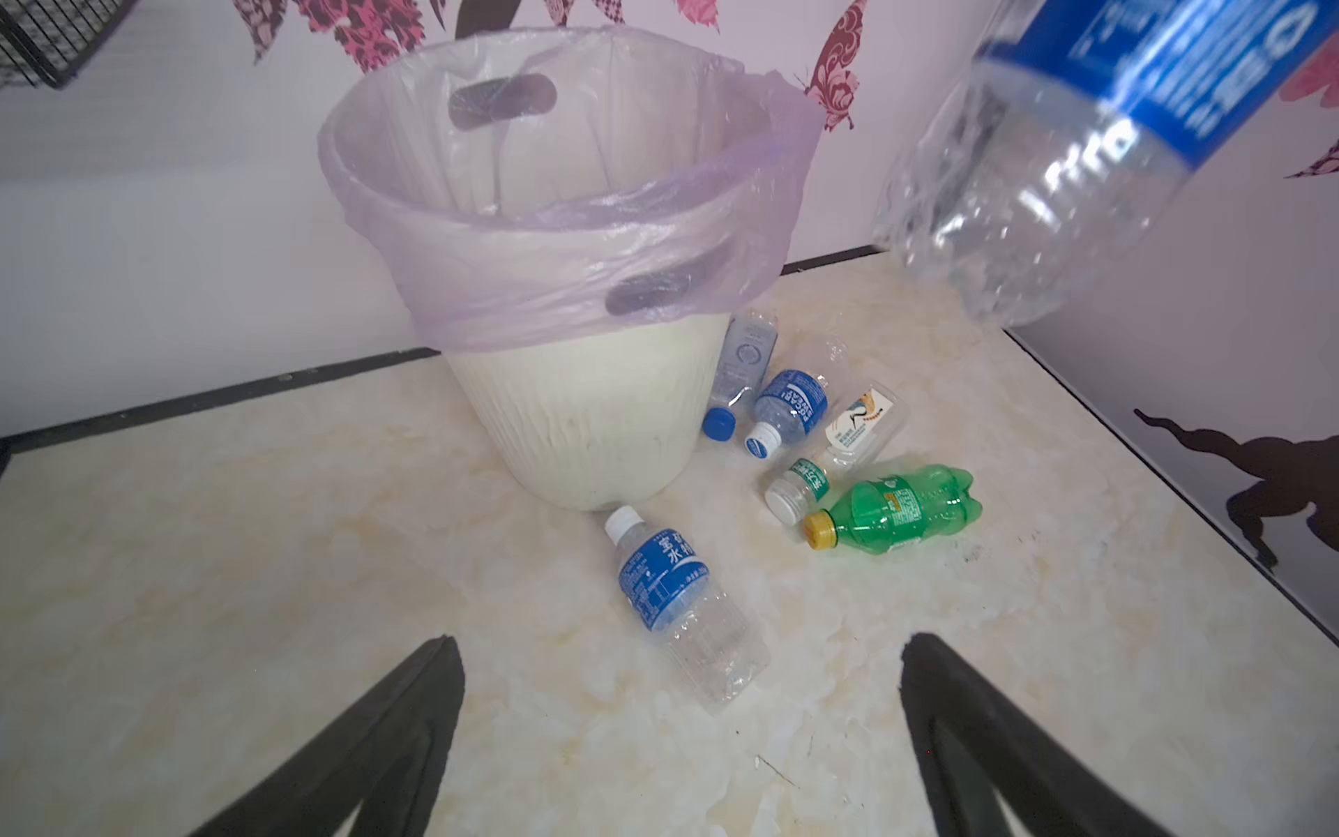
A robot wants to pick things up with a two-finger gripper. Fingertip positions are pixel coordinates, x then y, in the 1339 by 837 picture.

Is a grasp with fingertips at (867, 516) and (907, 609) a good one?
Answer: No

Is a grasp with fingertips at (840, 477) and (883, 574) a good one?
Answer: No

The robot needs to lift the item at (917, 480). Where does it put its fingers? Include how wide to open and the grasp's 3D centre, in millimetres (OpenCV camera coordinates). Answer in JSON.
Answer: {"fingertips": [[872, 478], [915, 560]], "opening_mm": 78, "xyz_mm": [199, 103, 432]}

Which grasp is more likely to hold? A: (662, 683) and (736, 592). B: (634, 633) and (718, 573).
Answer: B

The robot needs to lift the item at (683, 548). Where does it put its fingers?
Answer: [[621, 616], [702, 552]]

